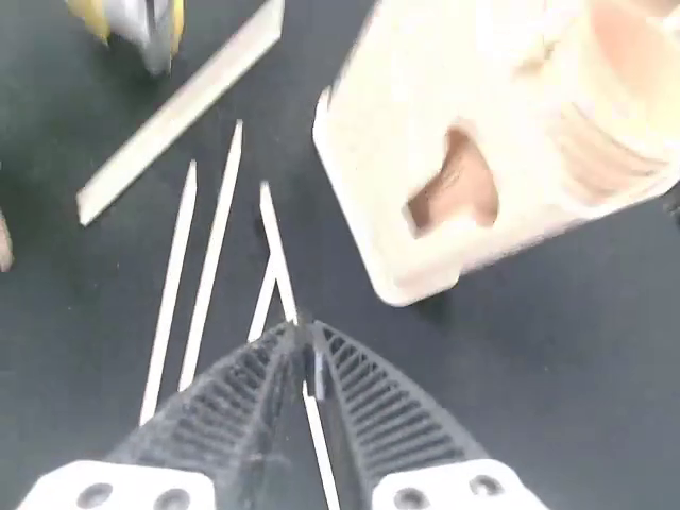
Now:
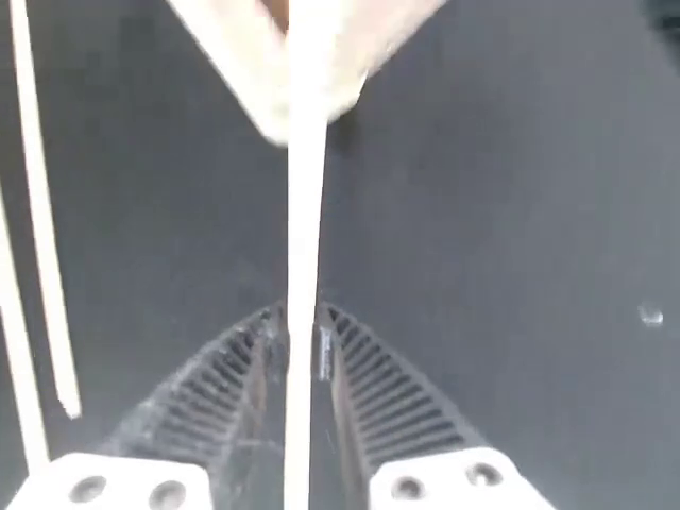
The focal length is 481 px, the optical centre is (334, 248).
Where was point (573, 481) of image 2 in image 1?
out of view
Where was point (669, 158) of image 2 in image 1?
out of view
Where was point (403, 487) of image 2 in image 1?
on the gripper
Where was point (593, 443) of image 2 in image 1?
out of view
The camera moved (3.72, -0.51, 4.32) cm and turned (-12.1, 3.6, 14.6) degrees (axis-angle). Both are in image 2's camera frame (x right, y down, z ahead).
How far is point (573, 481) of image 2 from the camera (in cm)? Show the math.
Match in image 1: out of view, so can't triangulate
Estimated depth ≈ 30.2 cm
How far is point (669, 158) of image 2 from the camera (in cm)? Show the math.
Match in image 1: out of view, so can't triangulate
Estimated depth ≈ 36.4 cm
